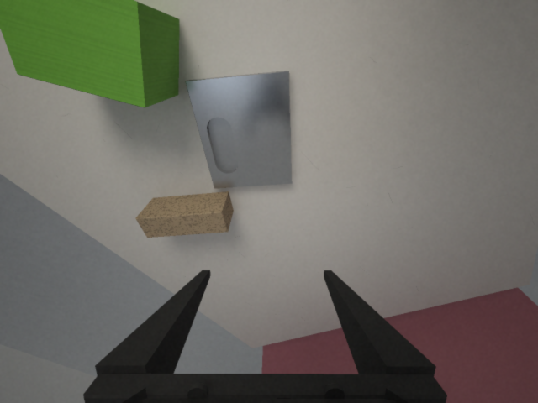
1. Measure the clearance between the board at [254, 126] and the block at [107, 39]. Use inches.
About 0.3 in.
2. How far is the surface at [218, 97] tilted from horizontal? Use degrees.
About 0°.
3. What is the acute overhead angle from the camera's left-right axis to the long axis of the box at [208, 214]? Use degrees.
About 6°.
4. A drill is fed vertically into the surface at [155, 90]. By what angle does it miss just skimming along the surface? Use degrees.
About 0°.
